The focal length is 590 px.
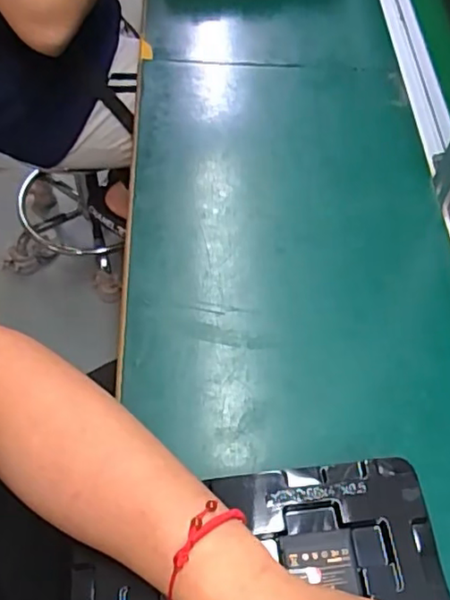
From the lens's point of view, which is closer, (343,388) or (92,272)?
(343,388)

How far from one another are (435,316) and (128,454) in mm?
307

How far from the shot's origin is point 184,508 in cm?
30.7

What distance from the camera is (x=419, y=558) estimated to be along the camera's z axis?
0.340 m

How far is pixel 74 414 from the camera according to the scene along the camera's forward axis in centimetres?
33.8

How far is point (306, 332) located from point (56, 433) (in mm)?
230

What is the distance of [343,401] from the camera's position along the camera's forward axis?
0.447 meters

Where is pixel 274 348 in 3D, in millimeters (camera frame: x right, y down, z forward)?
(41, 42, 474)

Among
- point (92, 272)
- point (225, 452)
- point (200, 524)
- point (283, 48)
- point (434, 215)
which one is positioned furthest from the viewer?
point (92, 272)

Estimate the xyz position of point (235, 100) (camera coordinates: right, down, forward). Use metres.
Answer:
(0.014, -0.210, 0.654)

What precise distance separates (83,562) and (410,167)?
479 millimetres

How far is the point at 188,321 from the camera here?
1.595ft

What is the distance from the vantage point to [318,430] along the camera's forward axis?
1.418 ft

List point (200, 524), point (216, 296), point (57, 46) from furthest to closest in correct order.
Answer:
point (57, 46) → point (216, 296) → point (200, 524)

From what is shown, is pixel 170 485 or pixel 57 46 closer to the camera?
pixel 170 485

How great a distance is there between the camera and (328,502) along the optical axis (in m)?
0.359

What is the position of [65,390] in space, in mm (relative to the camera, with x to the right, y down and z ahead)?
(-93, 56, 349)

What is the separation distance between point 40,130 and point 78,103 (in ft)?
0.294

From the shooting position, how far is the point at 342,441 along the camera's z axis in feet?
1.400

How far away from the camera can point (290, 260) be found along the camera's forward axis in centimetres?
53.2

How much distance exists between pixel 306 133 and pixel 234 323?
24.9 cm

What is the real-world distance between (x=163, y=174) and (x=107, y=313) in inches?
31.93

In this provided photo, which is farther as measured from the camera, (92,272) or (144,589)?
(92,272)
